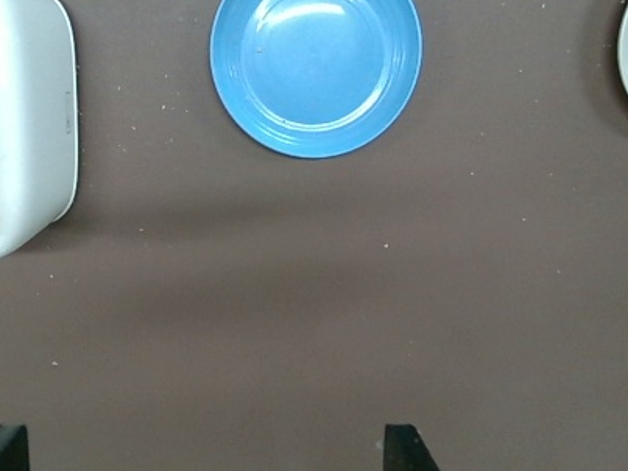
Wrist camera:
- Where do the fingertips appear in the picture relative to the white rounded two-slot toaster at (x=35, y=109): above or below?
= Below.
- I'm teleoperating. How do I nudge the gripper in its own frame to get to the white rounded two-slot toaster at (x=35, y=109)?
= Left 0.154 m, then up 0.112 m, then forward 0.312 m.
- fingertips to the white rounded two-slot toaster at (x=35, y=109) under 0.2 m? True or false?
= False.
